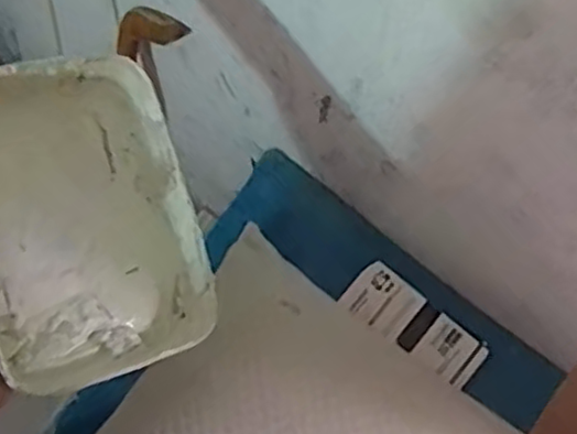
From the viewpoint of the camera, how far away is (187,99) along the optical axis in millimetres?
1052

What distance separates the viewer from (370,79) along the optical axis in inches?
30.18

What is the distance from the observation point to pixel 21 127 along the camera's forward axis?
62.2 centimetres

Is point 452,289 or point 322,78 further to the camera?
point 452,289

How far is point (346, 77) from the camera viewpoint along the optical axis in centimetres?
79.2

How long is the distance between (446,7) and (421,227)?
0.361 metres

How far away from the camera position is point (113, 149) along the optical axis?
675mm

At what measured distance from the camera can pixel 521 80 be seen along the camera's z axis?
63.3 cm

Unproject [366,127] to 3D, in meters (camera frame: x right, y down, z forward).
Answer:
(0.088, -0.102, 0.831)

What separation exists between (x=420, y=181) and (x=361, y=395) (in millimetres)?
262

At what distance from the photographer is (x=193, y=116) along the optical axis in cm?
108.5

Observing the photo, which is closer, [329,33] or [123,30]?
[329,33]

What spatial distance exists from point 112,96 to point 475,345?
56.5 cm

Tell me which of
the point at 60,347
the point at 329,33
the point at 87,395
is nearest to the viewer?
the point at 60,347

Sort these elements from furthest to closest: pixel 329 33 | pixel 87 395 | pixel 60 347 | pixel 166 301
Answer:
pixel 87 395 → pixel 329 33 → pixel 166 301 → pixel 60 347

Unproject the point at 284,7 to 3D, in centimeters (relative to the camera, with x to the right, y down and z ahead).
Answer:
(-0.4, -22.2, 76.8)

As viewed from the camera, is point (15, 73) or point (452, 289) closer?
point (15, 73)

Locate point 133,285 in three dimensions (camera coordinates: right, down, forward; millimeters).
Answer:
(-140, 62, 652)

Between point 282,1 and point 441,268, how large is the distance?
407 mm

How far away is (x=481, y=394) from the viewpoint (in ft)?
3.092

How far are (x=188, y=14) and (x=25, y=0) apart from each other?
501 mm

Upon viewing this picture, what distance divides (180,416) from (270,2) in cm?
44.1

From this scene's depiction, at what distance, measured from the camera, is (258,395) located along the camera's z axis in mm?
742
